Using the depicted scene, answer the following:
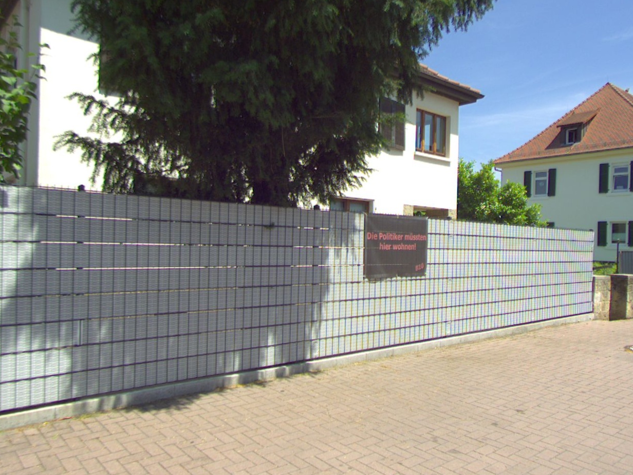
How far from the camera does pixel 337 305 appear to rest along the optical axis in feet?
19.3

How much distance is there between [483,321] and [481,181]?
11.9 meters

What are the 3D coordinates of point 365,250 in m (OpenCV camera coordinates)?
(0.58, 0.15, 6.18)

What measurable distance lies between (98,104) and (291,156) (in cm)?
223

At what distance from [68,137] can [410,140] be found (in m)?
11.6

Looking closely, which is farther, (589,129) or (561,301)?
(589,129)

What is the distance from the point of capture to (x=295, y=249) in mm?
5470

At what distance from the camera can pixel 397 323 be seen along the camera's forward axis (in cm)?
658

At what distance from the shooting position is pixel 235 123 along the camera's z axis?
15.5 feet

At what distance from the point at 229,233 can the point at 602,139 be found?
35526mm

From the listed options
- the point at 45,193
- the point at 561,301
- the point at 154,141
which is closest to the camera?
the point at 45,193

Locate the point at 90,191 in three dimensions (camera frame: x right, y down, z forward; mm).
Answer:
(-1842, -358, 4096)

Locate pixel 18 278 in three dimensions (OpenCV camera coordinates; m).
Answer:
(-2.22, 0.29, 3.71)

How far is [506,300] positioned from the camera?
8.33m

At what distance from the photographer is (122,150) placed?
433 cm

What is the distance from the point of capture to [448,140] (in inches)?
632

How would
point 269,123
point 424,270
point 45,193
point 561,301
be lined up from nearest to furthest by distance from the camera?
point 45,193 < point 269,123 < point 424,270 < point 561,301

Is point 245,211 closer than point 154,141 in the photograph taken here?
No

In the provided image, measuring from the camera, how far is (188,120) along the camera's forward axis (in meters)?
4.36

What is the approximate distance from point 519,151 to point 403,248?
3476 centimetres

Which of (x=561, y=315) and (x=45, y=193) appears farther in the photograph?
(x=561, y=315)

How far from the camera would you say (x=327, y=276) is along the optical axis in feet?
19.0

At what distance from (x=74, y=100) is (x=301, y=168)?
2.39 metres
